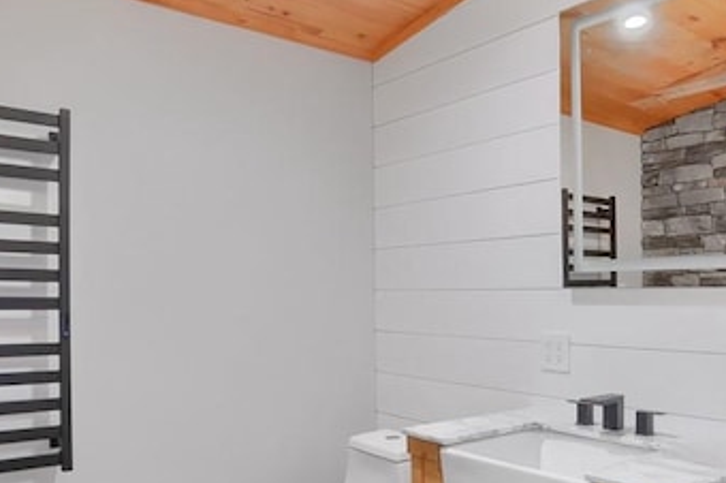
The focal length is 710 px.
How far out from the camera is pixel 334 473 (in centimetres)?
297

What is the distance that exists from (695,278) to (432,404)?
1235 mm

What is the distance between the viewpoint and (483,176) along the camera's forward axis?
8.35 ft

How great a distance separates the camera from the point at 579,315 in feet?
7.11

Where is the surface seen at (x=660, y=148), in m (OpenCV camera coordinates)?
(0.86, -0.27, 1.96)

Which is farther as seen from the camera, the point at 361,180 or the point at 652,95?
the point at 361,180

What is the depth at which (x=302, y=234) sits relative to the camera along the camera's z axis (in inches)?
116

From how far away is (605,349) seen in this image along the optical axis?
2082mm

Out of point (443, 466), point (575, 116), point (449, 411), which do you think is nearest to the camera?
point (443, 466)

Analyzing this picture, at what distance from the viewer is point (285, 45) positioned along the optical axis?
297cm

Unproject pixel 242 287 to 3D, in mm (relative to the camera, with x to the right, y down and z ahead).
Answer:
(-450, 181, 2799)

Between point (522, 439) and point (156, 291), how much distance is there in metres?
1.38

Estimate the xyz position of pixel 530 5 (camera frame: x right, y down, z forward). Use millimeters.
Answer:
(574, -796, 2390)

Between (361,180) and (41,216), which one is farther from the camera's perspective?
(361,180)

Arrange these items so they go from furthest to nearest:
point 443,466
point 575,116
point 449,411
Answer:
1. point 449,411
2. point 575,116
3. point 443,466

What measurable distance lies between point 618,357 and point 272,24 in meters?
1.83

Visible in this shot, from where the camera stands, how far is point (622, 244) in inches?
81.4

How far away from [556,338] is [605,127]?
0.69 metres

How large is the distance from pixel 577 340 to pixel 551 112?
75 centimetres

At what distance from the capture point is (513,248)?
2415 millimetres

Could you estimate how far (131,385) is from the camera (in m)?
2.54

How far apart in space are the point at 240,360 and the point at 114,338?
465 mm

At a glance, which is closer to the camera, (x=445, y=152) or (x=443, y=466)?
(x=443, y=466)
